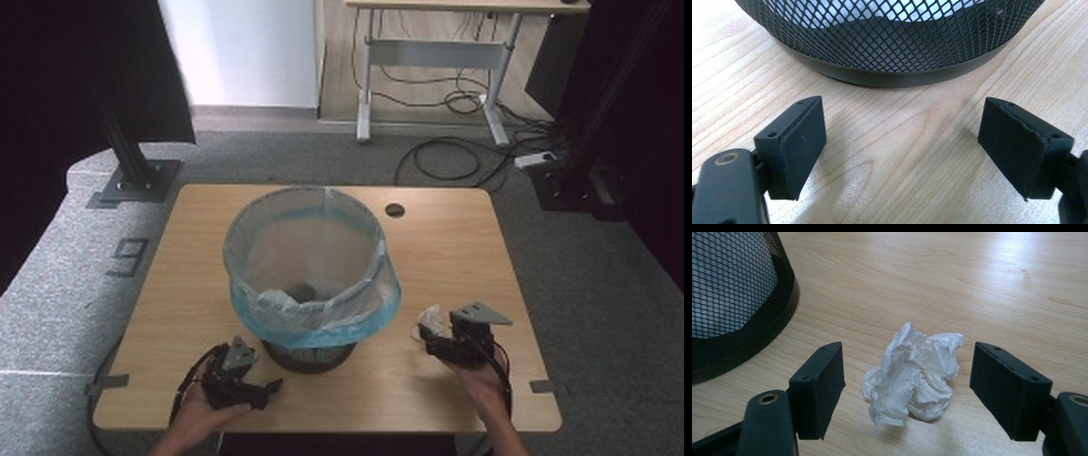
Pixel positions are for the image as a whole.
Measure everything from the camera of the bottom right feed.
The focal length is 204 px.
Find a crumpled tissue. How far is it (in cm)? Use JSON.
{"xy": [913, 374], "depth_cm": 13.1}
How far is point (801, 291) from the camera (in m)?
0.235
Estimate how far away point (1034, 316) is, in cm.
18.7
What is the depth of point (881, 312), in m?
0.205
